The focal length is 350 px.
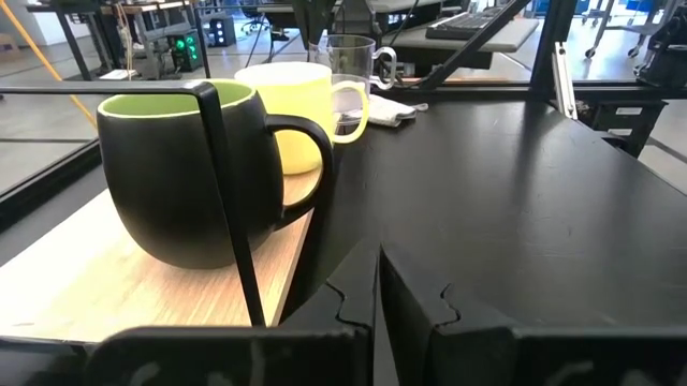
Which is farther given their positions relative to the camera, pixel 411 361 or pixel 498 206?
pixel 498 206

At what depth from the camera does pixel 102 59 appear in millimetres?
3727

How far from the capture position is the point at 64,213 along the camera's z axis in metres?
0.39

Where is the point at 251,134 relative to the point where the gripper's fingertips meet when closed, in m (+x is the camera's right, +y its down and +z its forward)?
(-0.068, -0.057, 0.101)

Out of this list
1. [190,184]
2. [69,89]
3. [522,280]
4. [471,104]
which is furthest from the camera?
[471,104]

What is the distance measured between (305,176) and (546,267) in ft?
0.78

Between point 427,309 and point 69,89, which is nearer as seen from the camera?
point 427,309

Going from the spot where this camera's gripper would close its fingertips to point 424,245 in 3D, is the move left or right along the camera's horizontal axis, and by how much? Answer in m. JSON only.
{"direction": "right", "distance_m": 0.063}

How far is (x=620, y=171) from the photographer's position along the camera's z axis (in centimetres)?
43.7

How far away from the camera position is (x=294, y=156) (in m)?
0.34

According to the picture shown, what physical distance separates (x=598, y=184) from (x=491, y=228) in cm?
17.4

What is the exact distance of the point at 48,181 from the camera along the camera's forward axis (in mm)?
439

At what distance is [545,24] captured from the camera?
0.66 m

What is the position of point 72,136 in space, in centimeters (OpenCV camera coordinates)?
(-233.5, -51.5, 292.6)

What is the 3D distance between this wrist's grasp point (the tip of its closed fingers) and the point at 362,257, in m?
0.02

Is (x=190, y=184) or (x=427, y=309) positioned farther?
(x=190, y=184)

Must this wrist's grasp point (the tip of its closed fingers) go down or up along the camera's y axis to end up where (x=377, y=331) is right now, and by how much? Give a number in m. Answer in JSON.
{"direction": "down", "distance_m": 0.079}

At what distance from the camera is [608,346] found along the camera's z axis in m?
0.04

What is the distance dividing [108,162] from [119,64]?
4489mm

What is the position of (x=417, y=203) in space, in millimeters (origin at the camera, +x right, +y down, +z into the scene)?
(78, 7, 387)

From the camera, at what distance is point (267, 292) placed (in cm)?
23.5

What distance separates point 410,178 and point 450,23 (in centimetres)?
78.0

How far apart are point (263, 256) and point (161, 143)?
0.12 metres

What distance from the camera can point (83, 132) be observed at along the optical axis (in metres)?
3.00

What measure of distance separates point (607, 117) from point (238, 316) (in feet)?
2.70

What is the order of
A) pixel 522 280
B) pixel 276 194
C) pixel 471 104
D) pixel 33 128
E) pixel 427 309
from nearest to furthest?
pixel 427 309 → pixel 276 194 → pixel 522 280 → pixel 471 104 → pixel 33 128

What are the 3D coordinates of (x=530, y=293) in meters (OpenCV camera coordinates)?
(0.148, 0.077, 0.277)
